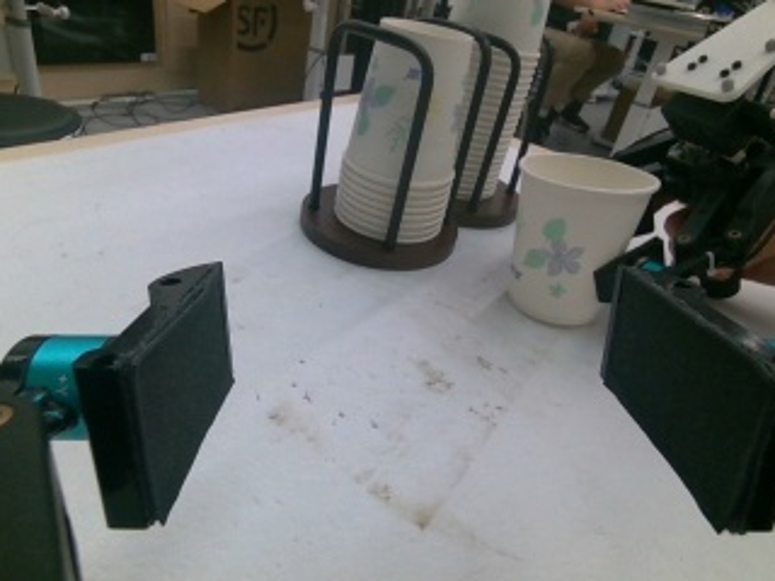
Could you estimate how far the cup near (587, 194) is from the camera, in inches? Leave out the unit.
=> 10.3
Width across the cup near (587, 194), please. Use inches. Leave out the unit.
=> 2.2
Whats the length of the cup near (587, 194)
Use inches. Leave out the unit.
=> 3.9
